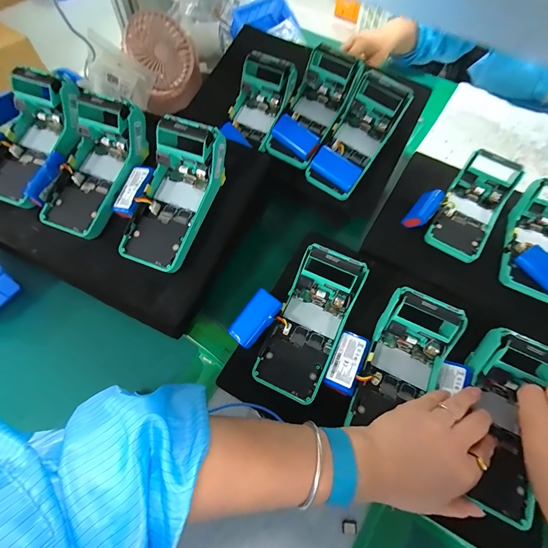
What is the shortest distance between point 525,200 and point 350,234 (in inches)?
10.10

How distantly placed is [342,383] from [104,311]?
1.055 ft

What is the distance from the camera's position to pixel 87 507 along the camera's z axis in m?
0.173

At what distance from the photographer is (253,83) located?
0.452 metres

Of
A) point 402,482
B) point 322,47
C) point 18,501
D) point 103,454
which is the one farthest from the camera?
point 322,47

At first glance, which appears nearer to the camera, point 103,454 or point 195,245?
point 103,454

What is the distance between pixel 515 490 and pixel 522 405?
0.084 metres

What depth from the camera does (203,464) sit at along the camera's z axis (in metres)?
0.210

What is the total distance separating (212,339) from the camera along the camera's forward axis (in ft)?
1.265

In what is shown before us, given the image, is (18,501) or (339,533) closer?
(18,501)

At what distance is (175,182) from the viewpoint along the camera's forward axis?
38.3 cm

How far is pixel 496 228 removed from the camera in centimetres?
45.9

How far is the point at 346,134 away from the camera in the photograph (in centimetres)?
46.3

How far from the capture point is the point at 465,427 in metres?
0.282

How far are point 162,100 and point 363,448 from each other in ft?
1.950

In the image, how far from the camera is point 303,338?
0.360 metres

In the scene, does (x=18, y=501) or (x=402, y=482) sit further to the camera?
(x=402, y=482)

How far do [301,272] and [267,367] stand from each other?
115 millimetres

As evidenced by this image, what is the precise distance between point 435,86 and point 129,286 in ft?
2.477

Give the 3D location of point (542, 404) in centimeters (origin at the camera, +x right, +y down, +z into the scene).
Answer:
(24.5, 11.9, 28.0)

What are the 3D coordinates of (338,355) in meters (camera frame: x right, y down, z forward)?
(0.073, 0.093, 0.346)

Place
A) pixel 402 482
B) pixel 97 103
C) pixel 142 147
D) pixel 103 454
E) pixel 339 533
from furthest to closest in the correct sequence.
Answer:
pixel 142 147 → pixel 97 103 → pixel 339 533 → pixel 402 482 → pixel 103 454

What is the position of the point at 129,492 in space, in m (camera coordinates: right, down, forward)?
(-0.084, 0.128, 0.178)
